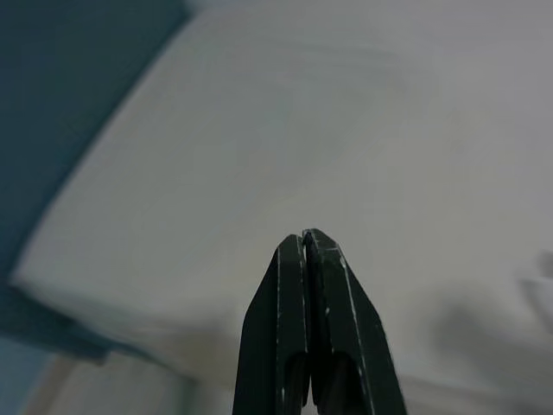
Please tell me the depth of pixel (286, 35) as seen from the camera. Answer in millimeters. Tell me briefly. The range from the camera to pixel (286, 35) is 798 mm.
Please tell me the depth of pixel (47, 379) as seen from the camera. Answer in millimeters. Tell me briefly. The range from the camera to pixel (47, 379) is 854 mm.
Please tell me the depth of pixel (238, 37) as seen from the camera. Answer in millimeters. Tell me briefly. The range from the camera to pixel (238, 37) is 812 mm.
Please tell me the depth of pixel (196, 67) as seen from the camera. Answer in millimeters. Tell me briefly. The range from the camera to pixel (196, 67) is 780 mm.
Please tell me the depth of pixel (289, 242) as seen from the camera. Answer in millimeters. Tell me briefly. The range from the camera to pixel (289, 242) is 94 mm.
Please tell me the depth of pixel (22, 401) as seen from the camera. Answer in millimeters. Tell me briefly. The range from the camera to pixel (22, 401) is 837 mm.
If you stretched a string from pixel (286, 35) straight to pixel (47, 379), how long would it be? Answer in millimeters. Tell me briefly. Between pixel (286, 35) and pixel (47, 379), the distance is 986 mm.
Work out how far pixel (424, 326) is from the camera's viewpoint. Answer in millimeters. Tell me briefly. From where the picture was taken, pixel (424, 326) is about 327 mm away.
